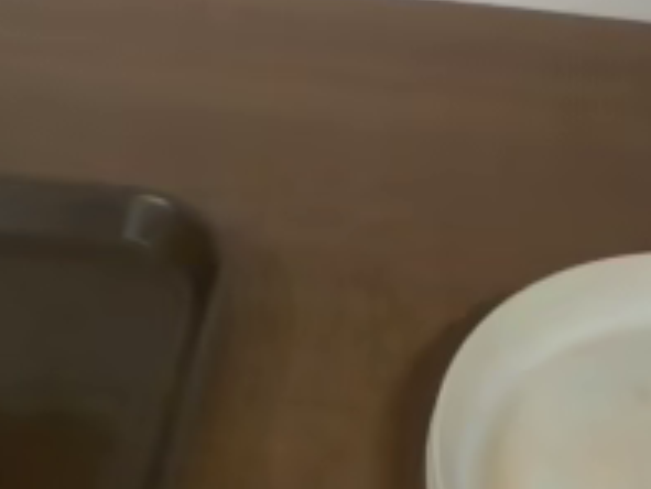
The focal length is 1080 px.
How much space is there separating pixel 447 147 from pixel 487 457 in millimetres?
193

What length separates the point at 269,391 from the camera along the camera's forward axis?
13.76 inches

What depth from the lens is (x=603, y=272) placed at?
1.168 feet

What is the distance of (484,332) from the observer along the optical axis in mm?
334

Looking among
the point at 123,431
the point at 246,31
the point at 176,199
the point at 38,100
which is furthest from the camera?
the point at 246,31

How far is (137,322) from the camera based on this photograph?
0.37 m

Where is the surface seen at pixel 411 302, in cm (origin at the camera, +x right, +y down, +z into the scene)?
(3.1, 2.0, 38.9)

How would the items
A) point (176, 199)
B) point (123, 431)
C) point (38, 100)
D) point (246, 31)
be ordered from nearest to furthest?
point (123, 431), point (176, 199), point (38, 100), point (246, 31)

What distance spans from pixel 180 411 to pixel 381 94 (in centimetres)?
22.7

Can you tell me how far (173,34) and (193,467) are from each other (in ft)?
0.95

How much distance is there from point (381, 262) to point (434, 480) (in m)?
0.13

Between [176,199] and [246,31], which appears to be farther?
[246,31]

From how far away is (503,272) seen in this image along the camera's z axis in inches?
15.99

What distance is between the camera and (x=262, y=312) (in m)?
0.38

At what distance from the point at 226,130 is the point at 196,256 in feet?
0.34

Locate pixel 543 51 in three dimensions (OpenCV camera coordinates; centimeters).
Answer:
(11.8, -10.4, 56.6)

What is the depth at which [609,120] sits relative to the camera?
507mm

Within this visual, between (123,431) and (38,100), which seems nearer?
(123,431)

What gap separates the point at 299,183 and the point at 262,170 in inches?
0.68

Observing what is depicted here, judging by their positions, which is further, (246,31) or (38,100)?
(246,31)

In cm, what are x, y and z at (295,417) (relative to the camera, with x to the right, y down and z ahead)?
(-0.8, 5.2, 34.1)

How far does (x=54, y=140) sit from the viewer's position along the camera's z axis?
46.4 centimetres

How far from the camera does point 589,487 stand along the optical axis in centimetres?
31.1
